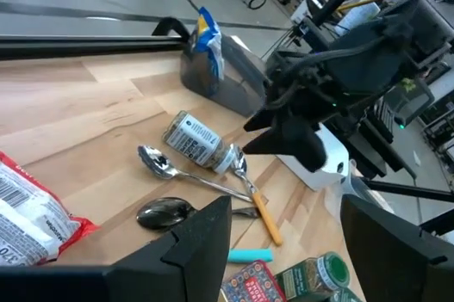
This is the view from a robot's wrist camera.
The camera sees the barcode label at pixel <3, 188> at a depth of 23 cm.
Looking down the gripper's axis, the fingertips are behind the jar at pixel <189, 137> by 30 cm.
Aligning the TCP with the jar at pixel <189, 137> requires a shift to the left.
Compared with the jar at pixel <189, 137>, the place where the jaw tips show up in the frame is lower.
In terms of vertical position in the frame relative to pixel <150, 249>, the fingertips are further up.
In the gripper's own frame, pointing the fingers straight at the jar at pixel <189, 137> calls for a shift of 12 cm left and 6 cm down.
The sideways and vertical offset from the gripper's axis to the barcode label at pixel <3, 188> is 22 cm left and 5 cm down.
